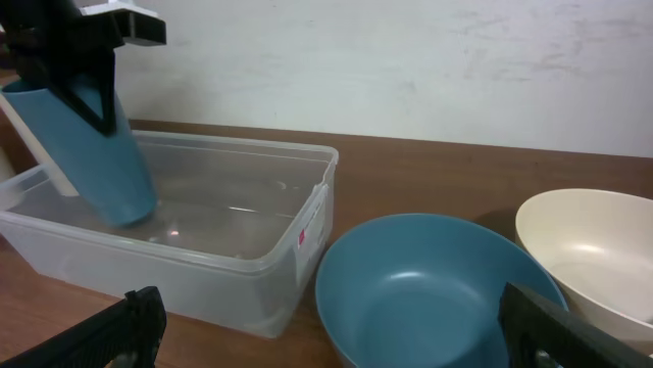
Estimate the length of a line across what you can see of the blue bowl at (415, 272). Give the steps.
Real span: about 16.5 cm
Edges: (316, 290), (559, 290)
Span in pixels = 559 - 316 = 243 px
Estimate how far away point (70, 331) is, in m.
0.07
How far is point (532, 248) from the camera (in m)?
0.32
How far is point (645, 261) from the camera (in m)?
0.32
